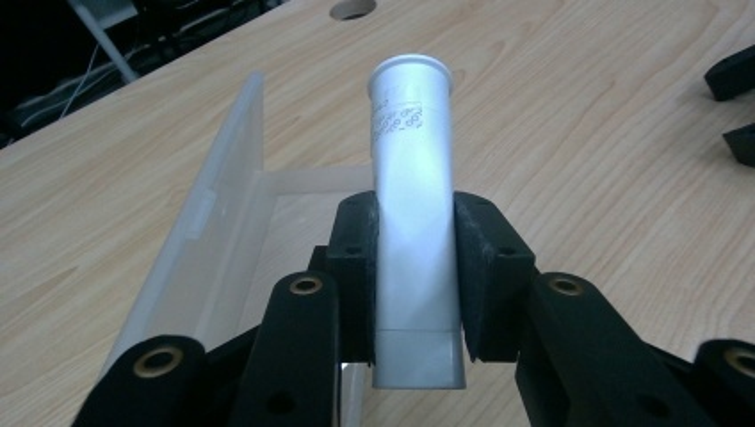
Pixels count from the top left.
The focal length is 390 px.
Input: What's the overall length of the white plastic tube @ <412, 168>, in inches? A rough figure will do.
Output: around 3 inches
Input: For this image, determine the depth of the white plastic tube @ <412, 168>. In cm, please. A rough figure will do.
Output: around 10 centimeters
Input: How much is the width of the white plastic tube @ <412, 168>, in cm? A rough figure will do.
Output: around 2 centimeters
